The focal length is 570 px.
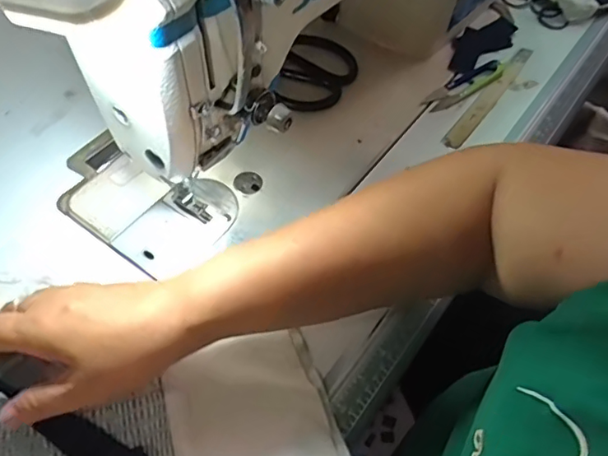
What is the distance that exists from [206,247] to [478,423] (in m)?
0.249

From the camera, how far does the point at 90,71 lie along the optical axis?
34.4cm

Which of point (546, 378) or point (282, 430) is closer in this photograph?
point (546, 378)

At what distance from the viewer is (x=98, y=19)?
0.244 metres

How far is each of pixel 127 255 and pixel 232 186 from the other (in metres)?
0.102

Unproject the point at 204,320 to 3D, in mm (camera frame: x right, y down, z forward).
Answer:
(-56, 52, 323)

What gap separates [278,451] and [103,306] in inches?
5.60

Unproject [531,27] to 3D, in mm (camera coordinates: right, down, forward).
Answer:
(247, -218, 604)

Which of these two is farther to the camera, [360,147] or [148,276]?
[360,147]

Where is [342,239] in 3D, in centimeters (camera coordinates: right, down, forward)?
(2.2, 0.6, 32.3)

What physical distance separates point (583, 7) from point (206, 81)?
0.466 metres

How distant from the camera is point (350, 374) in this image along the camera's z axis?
0.399 metres

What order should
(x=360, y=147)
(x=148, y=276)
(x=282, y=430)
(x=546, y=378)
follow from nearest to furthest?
(x=546, y=378) → (x=282, y=430) → (x=148, y=276) → (x=360, y=147)

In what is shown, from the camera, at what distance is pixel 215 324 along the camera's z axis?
32.5 cm

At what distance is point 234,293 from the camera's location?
1.064ft

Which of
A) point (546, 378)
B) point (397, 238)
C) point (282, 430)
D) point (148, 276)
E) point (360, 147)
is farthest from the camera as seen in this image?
point (360, 147)

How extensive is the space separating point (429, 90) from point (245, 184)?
206 mm

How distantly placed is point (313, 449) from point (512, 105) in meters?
0.368

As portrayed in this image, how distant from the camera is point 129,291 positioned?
0.343 meters

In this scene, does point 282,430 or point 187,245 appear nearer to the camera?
point 282,430

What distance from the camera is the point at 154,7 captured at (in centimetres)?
27.6

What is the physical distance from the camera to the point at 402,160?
19.92 inches

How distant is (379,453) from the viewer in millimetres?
1051
